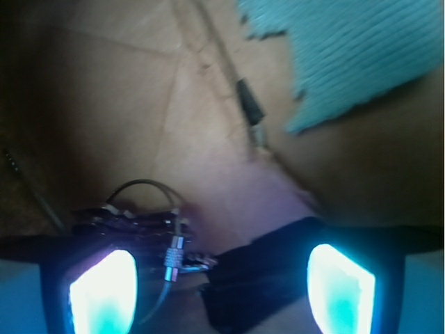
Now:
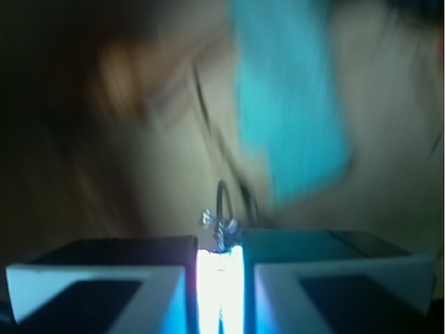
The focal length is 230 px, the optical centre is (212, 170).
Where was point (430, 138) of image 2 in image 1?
out of view
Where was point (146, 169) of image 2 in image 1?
[51, 114]
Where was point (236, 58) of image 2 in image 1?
out of view
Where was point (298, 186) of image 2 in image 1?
[294, 130]
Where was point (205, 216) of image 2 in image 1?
moved
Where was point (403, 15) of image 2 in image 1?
out of view
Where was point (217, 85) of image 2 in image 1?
out of view
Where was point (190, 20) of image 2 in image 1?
out of view
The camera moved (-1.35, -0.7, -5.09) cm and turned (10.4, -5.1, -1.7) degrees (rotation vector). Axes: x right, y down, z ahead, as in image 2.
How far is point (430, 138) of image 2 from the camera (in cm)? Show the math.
In image 1: out of view, so can't triangulate
Depth by eye ≈ 10.0 cm
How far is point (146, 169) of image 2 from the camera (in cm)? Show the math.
In image 1: (51, 114)
Lens distortion: too large to triangulate
Depth by eye ≈ 14.7 cm
